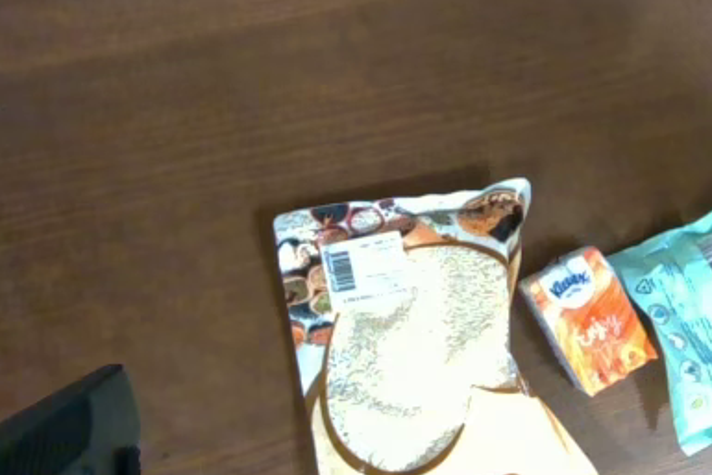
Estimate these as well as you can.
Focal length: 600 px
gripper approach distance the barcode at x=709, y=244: 23.8 centimetres
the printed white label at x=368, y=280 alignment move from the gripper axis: 4.0 centimetres to the left / 13.6 centimetres down
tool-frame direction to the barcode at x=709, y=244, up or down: down
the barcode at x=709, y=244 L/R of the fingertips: right
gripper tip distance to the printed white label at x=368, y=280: 26.5 centimetres
